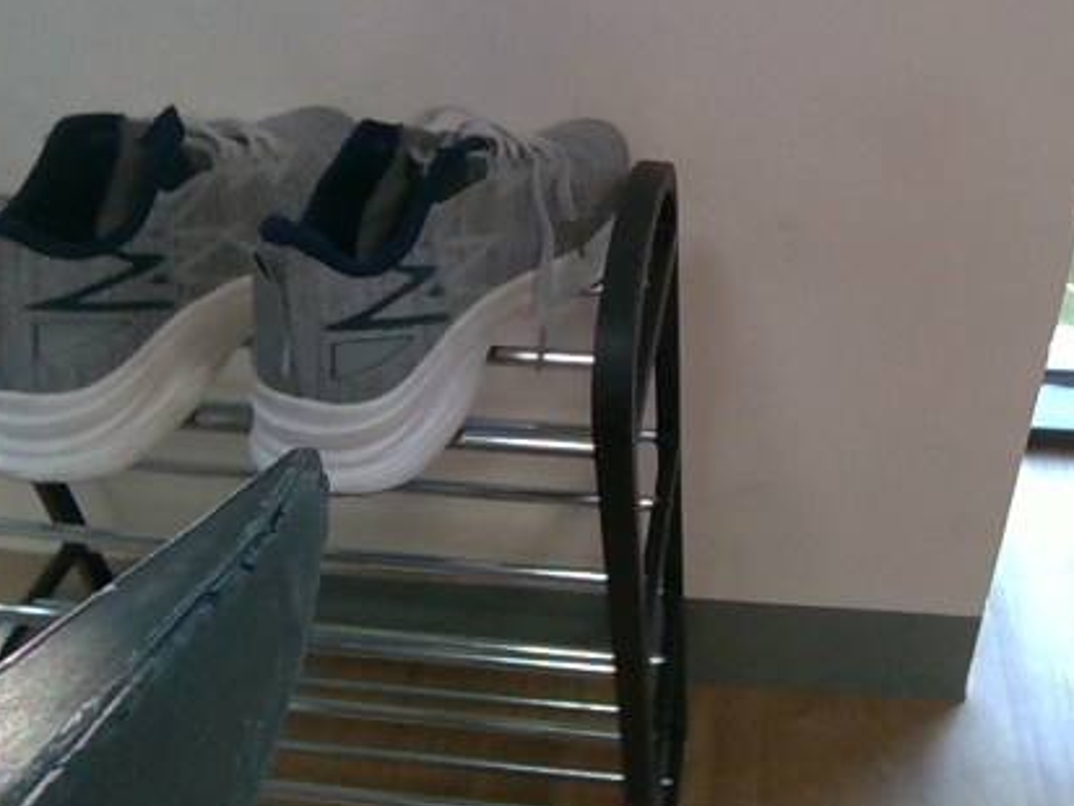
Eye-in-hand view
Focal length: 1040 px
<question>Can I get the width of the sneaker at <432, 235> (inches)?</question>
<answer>3.9 in</answer>
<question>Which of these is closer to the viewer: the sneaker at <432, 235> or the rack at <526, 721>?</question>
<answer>the sneaker</answer>
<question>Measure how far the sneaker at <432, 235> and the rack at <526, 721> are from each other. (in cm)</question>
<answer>62.0 cm</answer>
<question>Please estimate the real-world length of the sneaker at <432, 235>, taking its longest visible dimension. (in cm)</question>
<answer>18.1 cm</answer>
